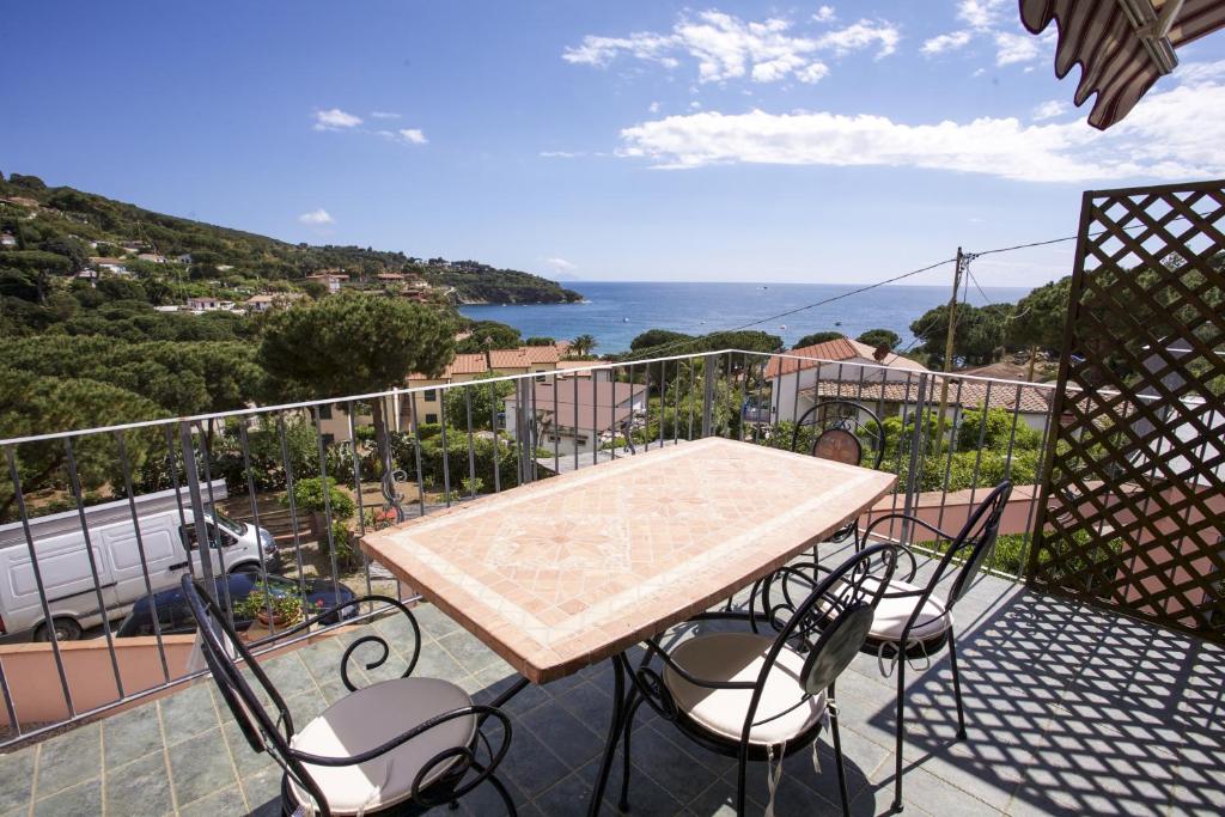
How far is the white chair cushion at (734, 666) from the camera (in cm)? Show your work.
Endpoints: (669, 653), (825, 712)
Actual size ≈ 41.1 cm
Apparent size = √((825 − 669)² + (712 − 653)²) = 167 px
Focal length ≈ 570 px
Distance from the camera = focal length × actual size ÷ apparent size = 570 × 41.1 ÷ 167 = 140.3 cm
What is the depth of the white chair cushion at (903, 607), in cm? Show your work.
Endpoints: (873, 614), (951, 614)
Actual size ≈ 23.5 cm
Apparent size = 951 − 873 = 78 px
Distance from the camera = focal length × actual size ÷ apparent size = 570 × 23.5 ÷ 78 = 171.7 cm
